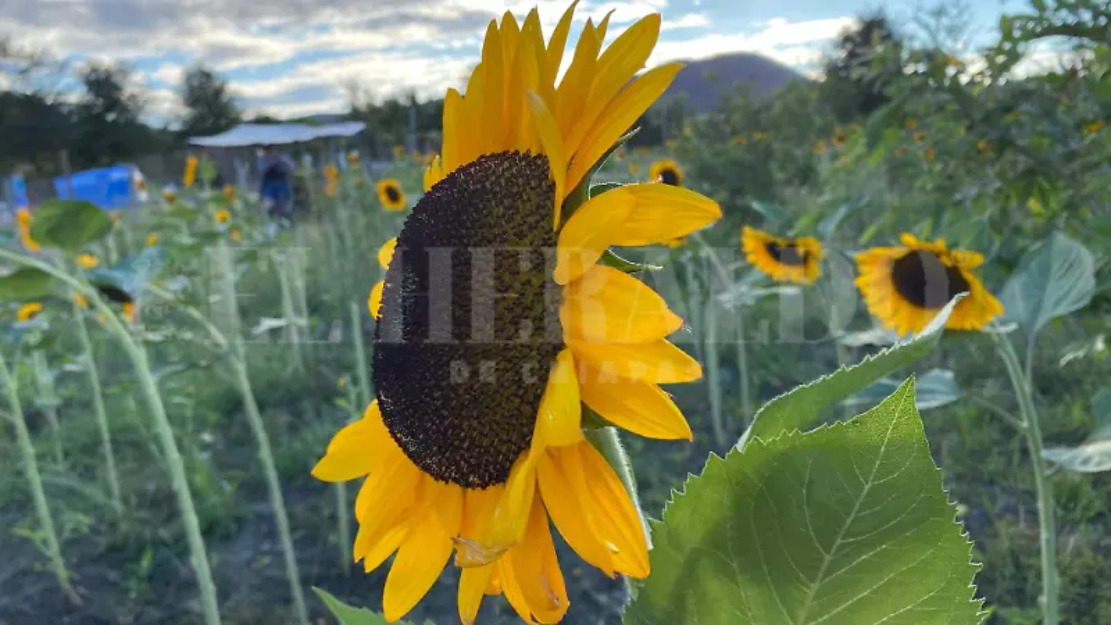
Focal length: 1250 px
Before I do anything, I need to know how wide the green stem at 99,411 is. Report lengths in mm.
Around 18 millimetres across.
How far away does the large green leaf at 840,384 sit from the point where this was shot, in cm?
Roughly 76.0 centimetres.
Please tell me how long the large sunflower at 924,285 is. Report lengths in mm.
180 millimetres end to end.
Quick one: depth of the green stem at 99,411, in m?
2.005 metres.
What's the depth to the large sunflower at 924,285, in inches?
Roughly 60.4 inches from the viewpoint.
